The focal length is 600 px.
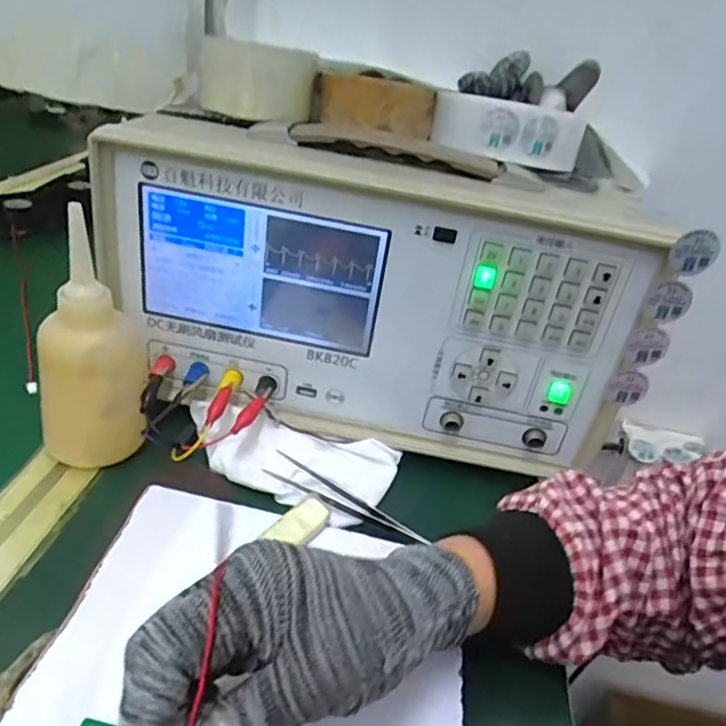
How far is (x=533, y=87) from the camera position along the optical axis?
0.409 m

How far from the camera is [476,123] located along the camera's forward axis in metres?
0.408

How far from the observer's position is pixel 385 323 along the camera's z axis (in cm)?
42.2

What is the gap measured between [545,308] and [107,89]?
1.443 feet

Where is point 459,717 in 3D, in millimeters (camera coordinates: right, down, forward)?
(45, 165, 278)

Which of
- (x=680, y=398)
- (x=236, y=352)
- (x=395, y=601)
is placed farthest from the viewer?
(x=680, y=398)

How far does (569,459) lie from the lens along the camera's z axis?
42.3 cm

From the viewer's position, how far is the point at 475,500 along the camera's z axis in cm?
42.1

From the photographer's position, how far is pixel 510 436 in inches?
16.58

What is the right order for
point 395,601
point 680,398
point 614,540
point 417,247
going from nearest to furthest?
1. point 395,601
2. point 614,540
3. point 417,247
4. point 680,398

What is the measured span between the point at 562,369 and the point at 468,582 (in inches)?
7.09

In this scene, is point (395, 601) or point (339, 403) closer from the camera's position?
point (395, 601)

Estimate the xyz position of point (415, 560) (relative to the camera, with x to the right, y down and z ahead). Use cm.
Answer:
(2.3, 8.8, 26.7)

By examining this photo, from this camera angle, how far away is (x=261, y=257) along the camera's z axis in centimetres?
38.2

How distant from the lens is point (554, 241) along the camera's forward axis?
350 millimetres

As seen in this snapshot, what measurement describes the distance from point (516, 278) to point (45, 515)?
31.4 centimetres

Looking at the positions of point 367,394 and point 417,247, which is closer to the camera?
point 417,247

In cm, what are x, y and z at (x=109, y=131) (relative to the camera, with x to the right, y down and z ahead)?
(-14.9, -13.6, 35.1)

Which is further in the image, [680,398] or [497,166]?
[680,398]

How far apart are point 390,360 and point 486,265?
11.3 centimetres

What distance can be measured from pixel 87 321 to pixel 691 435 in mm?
569

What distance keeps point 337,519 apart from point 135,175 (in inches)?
9.73

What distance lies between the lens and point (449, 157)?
392 mm
